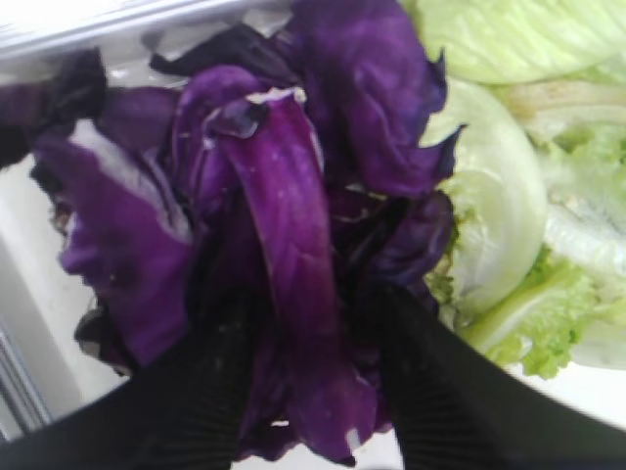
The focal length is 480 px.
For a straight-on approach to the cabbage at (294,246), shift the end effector 5 mm left and 24 mm up.
